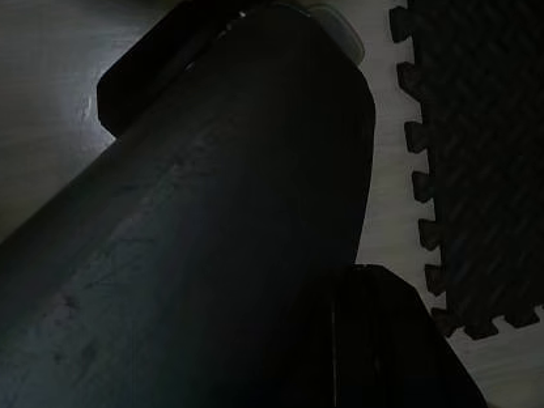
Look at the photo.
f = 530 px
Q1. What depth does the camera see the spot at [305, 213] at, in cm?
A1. 10.5

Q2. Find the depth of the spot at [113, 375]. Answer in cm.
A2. 7.6

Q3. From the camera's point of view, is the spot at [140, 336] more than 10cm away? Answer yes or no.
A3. No.

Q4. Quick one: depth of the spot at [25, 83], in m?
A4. 0.519

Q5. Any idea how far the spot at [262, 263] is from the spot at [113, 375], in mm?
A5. 30

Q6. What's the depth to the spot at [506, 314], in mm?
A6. 580

